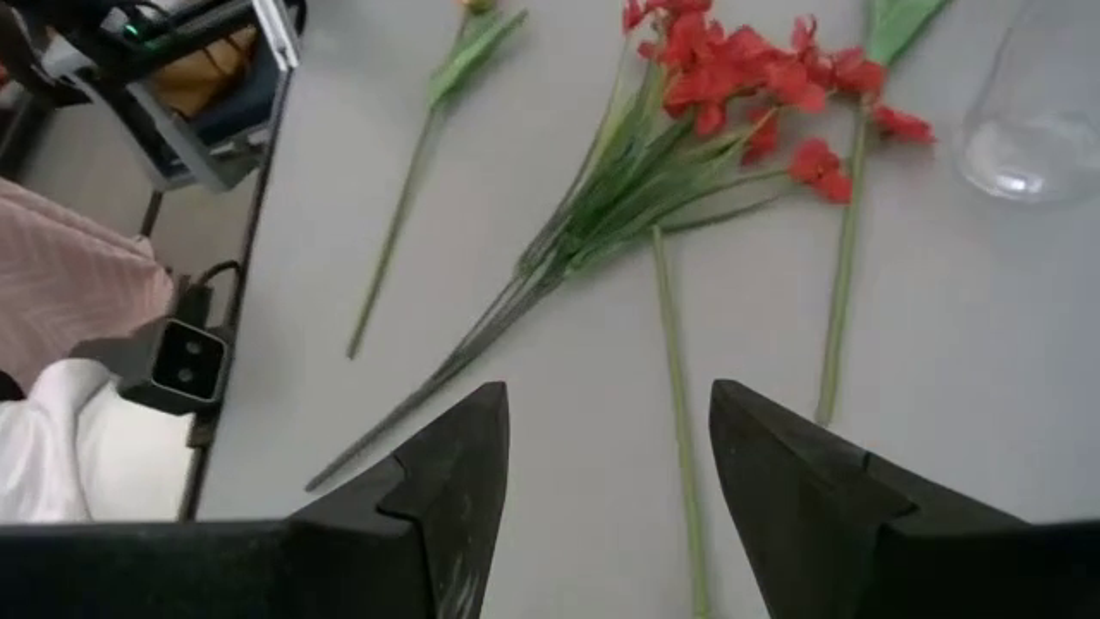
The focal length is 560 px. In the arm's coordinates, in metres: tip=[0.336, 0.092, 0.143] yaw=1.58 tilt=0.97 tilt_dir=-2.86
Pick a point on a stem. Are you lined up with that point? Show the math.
Stem: at (671, 320)
Where the gripper would land if lowered straight down: (713, 535)
Error right in the image ~ -0.006 m
Error up in the image ~ 0.096 m
Image right, in the arm's axes = (cos(yaw), sin(yaw)) = (cos(1.58), sin(1.58)) = (-0.009, 1.000)
Image up, in the arm's axes = (-sin(yaw), cos(yaw)) = (-1.000, -0.009)
Move = error right * image right + error up * image up = -0.006 * (-0.009, 1.000) + 0.096 * (-1.000, -0.009) = (-0.096, -0.007) m
New position = tip + move = (0.336, 0.092) + (-0.096, -0.007) = (0.240, 0.085) m
Length of the move = sqrt((-0.096)**2 + (-0.007)**2) = 0.096 m
Lined up (within 0.02 m)? 0.096 >= 0.02, so no
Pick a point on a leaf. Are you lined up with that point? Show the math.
Leaf: at (896, 28)
Where the gripper would land if lowered straight down: (713, 535)
Error right in the image ~ 0.130 m
Error up in the image ~ 0.238 m
Image right, in the arm's axes = (cos(yaw), sin(yaw)) = (cos(1.58), sin(1.58)) = (-0.009, 1.000)
Image up, in the arm's axes = (-sin(yaw), cos(yaw)) = (-1.000, -0.009)
Move = error right * image right + error up * image up = 0.130 * (-0.009, 1.000) + 0.238 * (-1.000, -0.009) = (-0.239, 0.128) m
New position = tip + move = (0.336, 0.092) + (-0.239, 0.128) = (0.097, 0.220) m
Length of the move = sqrt((-0.239)**2 + 0.128**2) = 0.271 m
Lined up (within 0.02 m)? 0.271 >= 0.02, so no
